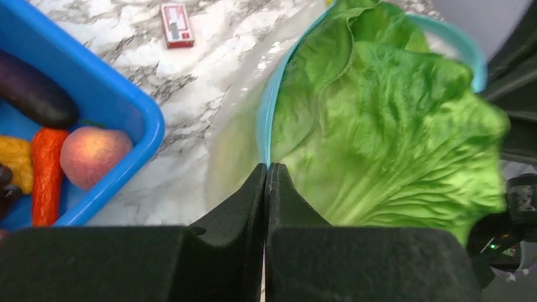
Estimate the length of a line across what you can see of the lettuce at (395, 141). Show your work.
True size ≈ 12.3 cm
Endpoints: (293, 55), (482, 215)
Apparent size = sqrt((482 - 293)^2 + (215 - 55)^2) = 248 px
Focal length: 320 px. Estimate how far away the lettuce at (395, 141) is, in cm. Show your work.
Depth = focal length * true size / apparent size = 320 * 12.3 / 248 = 15.9 cm
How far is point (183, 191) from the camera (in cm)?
41.3
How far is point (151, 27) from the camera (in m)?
0.48
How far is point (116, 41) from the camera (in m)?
0.45
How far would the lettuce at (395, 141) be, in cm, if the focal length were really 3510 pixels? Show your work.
Depth = focal length * true size / apparent size = 3510 * 12.3 / 248 = 174.1 cm
